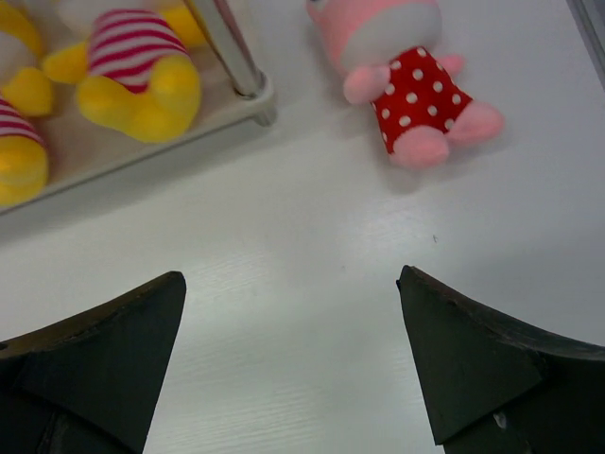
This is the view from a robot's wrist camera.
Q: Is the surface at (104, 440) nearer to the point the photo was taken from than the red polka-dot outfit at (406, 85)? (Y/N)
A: Y
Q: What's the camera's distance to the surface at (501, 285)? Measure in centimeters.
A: 34.1 centimeters
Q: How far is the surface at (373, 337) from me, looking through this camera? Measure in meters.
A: 0.349 meters
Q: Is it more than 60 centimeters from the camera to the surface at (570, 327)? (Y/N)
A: N
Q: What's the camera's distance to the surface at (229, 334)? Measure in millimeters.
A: 365 millimeters
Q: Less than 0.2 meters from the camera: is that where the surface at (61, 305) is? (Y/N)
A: N
